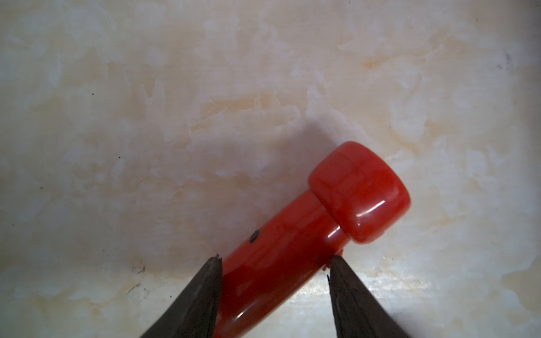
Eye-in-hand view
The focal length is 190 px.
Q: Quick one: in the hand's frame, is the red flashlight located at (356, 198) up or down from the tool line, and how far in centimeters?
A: Up 4 centimetres
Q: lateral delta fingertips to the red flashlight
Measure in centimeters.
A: Right 4 centimetres
